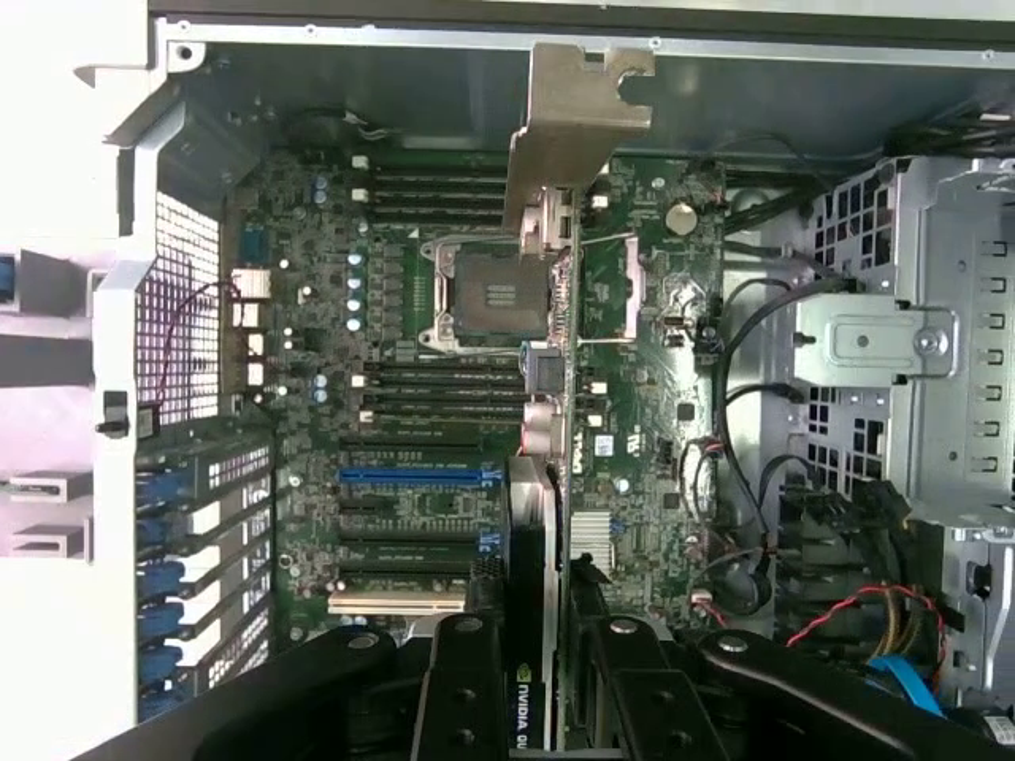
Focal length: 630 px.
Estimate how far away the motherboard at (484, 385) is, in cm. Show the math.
Real span ~ 29.0 cm
Endpoints: (257, 402), (709, 370)
Span in pixels = sqrt((709 - 257)**2 + (402 - 370)**2) = 453 px
Distance from the camera = focal length * real span / span in pixels = 630 * 29.0 / 453 = 40.3 cm
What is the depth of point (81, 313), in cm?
40.9
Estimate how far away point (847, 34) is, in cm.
25.0
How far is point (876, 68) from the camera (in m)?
0.260
